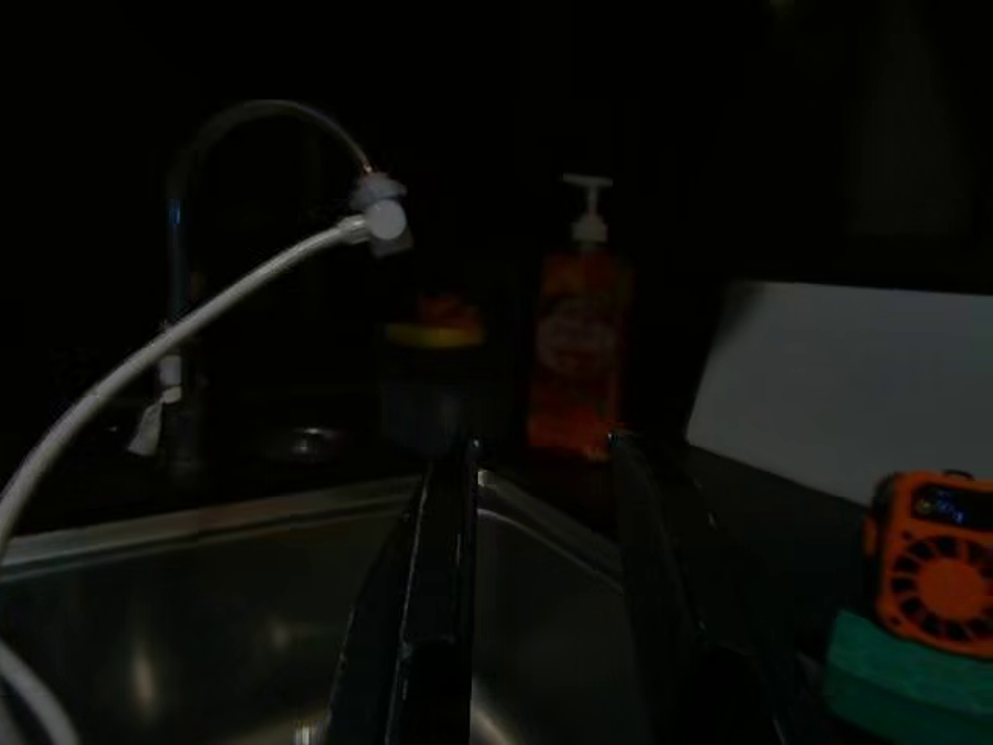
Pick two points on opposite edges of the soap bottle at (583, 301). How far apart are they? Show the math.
Physical size ≈ 27.5 cm
Endpoints: (569, 453), (596, 178)
Size in the image = √((596 − 569)² + (453 − 178)²) = 276 px
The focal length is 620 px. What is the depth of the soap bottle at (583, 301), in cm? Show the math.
Distance from the camera = focal length × physical size / size in the image = 620 × 27.5 / 276 = 61.8 cm
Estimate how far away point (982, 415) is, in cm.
51.4
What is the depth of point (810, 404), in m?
0.620
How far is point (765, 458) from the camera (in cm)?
64.5
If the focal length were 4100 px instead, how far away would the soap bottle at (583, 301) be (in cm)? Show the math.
Distance from the camera = focal length × physical size / size in the image = 4100 × 27.5 / 276 = 408.5 cm
